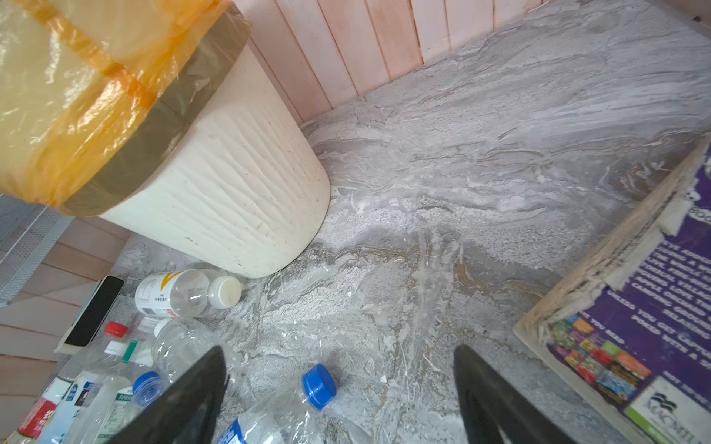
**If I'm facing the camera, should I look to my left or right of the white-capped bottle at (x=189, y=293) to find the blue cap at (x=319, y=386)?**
Left

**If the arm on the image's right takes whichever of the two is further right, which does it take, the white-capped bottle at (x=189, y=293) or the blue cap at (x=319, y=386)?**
The blue cap

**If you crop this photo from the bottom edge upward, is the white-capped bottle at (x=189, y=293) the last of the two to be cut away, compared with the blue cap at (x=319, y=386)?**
Yes

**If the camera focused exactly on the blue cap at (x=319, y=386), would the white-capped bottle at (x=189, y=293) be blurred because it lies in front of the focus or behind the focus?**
Behind the focus

